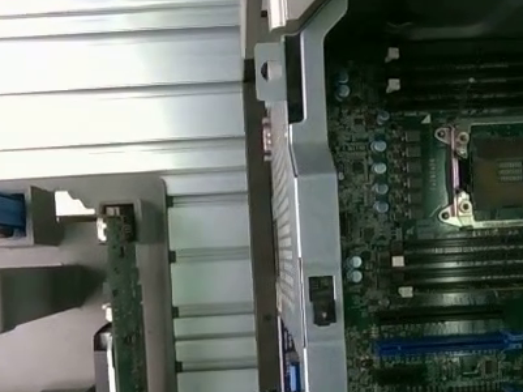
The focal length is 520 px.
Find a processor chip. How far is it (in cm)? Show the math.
Pixel: (511, 169)
Edge pixels: (511, 137), (511, 208)
Apparent size = 208 − 137 = 71 px
True size ≈ 4.8 cm
Distance = focal length × true size ÷ apparent size = 520 × 4.8 ÷ 71 = 35.2 cm
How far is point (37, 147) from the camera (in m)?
0.37
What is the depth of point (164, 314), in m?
0.37
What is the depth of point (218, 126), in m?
0.37
